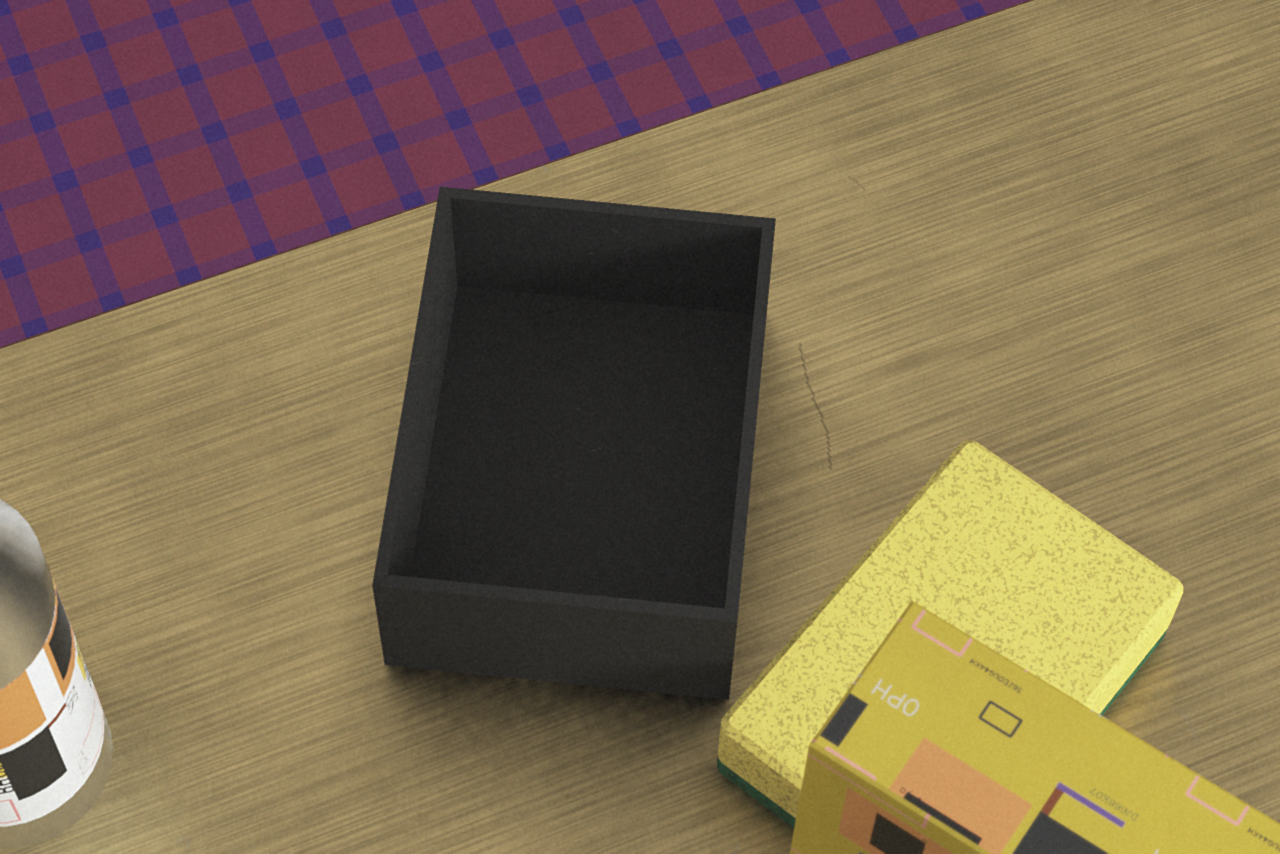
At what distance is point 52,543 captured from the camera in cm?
74.0

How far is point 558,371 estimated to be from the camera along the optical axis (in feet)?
2.512

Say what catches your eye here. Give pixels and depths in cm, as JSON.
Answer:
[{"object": "tray", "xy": [576, 444], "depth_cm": 75.4}]

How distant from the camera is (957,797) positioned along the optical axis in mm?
536

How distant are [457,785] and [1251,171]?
297mm

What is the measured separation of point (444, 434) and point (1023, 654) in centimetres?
17.1

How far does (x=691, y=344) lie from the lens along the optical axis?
77.1 cm

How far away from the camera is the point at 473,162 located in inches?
76.15

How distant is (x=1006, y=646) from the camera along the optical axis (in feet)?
2.289

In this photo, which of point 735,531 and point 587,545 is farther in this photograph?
point 587,545

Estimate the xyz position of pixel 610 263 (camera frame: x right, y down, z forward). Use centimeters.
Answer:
(-0.8, -4.5, 76.1)

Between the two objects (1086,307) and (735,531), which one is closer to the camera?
(735,531)

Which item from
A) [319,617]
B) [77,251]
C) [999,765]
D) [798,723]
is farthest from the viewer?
[77,251]

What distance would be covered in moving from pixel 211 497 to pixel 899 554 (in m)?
0.187

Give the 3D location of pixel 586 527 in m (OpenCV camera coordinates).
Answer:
(-0.014, 0.027, 0.742)

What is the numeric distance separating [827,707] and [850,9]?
1374mm

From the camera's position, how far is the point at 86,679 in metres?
0.674

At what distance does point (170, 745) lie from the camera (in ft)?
2.336
